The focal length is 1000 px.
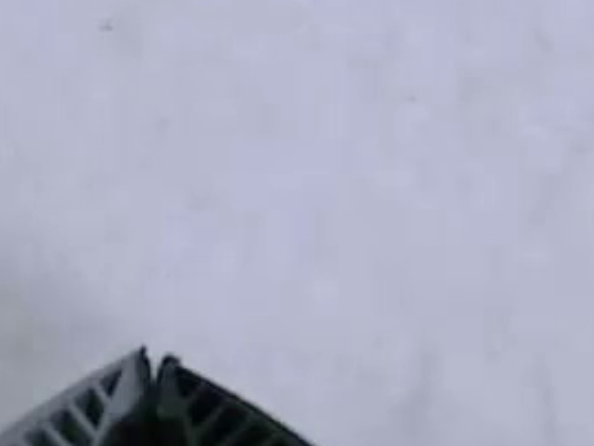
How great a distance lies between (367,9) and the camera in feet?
0.485

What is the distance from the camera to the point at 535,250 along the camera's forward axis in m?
0.150

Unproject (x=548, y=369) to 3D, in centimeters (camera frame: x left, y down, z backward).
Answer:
(-3.6, 2.1, -15.0)

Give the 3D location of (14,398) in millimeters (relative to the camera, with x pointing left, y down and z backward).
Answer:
(41, 26, -144)

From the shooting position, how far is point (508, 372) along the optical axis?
0.150 m

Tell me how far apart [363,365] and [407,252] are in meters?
0.018

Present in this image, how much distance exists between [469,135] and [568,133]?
0.047ft

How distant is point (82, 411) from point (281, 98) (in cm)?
5.5

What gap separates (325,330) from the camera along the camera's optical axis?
148mm

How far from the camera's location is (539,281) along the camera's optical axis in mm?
150

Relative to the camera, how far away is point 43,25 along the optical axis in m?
0.144

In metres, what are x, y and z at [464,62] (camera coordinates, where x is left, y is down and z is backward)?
(-0.024, -0.023, -0.149)

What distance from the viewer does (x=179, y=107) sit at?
146mm

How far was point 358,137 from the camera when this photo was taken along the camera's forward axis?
148mm

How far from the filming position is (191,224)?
5.75 inches

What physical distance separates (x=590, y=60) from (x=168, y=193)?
2.52 inches

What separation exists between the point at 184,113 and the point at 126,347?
35 millimetres

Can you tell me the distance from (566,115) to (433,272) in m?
0.030
